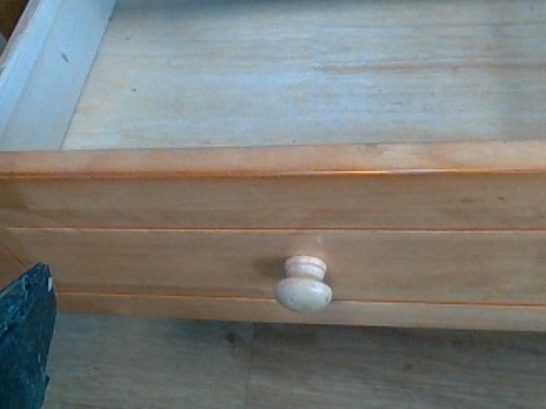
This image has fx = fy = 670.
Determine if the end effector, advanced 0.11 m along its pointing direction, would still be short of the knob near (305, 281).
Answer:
yes
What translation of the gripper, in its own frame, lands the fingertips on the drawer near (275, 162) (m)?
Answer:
0.002 m left, 0.062 m down and 0.131 m forward
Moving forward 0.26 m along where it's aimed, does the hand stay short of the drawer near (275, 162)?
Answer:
no
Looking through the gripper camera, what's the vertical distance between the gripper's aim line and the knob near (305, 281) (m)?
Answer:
0.125 m down
